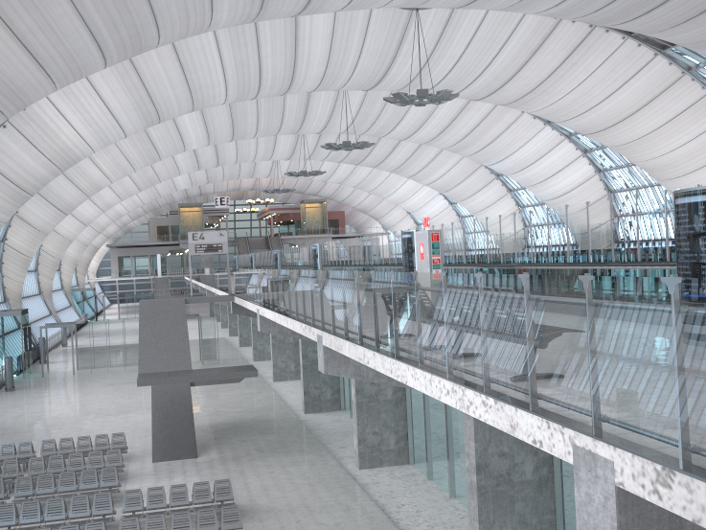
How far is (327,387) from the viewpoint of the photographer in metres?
35.4

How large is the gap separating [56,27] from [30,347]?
93.3 feet

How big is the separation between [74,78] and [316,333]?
20.6m

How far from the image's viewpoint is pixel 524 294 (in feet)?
21.2

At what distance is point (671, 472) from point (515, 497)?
11.6 metres

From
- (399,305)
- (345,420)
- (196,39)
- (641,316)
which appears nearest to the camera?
(641,316)

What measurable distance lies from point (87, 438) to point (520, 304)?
24133 millimetres

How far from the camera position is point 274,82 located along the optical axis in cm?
4936

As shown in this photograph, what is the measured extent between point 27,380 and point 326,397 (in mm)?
23188

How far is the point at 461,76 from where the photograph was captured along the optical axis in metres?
51.3

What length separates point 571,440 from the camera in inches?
231

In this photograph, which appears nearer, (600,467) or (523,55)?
(600,467)

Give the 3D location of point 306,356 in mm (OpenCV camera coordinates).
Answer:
(-1928, 3750, 35186)

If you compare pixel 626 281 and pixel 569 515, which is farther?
pixel 569 515

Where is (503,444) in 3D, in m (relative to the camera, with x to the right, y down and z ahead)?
(2.80, 3.33, 15.77)

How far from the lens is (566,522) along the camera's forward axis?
15.7 meters

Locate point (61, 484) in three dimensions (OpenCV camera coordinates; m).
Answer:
(-7.71, 5.81, 22.87)

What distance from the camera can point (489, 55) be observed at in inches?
1929

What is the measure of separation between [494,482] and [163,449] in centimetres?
1542

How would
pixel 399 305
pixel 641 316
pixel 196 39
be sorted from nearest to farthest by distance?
1. pixel 641 316
2. pixel 399 305
3. pixel 196 39

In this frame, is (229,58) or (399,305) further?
(229,58)

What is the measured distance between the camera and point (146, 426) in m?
33.9

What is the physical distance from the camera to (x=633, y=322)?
16.3 ft
